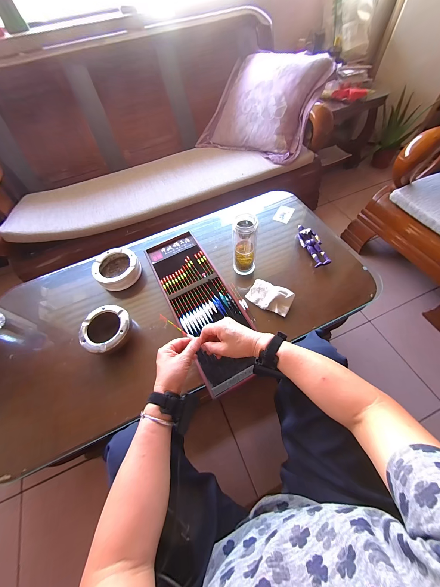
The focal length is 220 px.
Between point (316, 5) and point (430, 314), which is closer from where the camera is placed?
point (430, 314)

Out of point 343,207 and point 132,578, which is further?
point 343,207

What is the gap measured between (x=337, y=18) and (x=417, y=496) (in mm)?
2209

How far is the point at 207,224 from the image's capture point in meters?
0.838

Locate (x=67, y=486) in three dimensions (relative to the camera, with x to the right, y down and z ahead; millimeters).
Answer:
(-634, 802, 902)

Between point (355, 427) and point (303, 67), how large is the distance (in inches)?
59.88

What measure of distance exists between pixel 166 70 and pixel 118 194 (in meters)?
0.764

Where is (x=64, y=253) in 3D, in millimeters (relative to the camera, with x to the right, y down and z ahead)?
(-907, -232, 1268)

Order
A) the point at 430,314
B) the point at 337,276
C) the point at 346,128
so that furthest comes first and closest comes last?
the point at 346,128 > the point at 430,314 > the point at 337,276

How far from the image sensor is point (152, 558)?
289 mm

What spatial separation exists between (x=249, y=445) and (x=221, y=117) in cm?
171.8

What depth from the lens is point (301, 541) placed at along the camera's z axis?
25.2cm

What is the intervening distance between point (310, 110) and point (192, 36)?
79.4 cm

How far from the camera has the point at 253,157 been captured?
1219 mm

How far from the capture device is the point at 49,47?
1.176m

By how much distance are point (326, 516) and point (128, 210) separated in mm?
1193

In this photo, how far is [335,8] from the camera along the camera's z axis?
129.4cm

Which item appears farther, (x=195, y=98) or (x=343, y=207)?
(x=343, y=207)

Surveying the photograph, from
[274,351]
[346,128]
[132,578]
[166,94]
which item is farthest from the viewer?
[346,128]

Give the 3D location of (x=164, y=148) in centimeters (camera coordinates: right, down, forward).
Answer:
(-37.2, -97.6, 146.9)

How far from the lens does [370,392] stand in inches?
13.14

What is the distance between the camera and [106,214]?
3.497 feet

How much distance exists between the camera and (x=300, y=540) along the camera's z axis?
253mm
